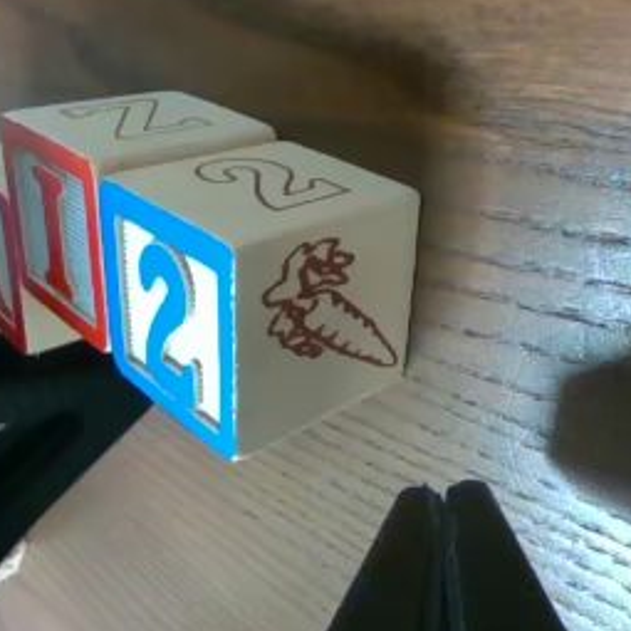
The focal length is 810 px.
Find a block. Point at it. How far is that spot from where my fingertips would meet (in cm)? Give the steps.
Where the fingertips would meet: pixel (431, 546), depth ≈ 9.5 cm
Block: pixel (256, 238), depth ≈ 8.8 cm
Forward = object depth - fingertip depth = 8.8 - 9.5 = -0.7 cm
Right of the fingertips ≈ -1.9 cm
Down from the fingertips ≈ -3.6 cm
Total distance = √(forward² + right² + down²) = √((-0.7)² + (-1.9)² + (-3.6)²) = 4.1 cm
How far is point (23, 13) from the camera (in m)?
0.173
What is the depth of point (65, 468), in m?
0.160
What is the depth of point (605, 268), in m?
0.090
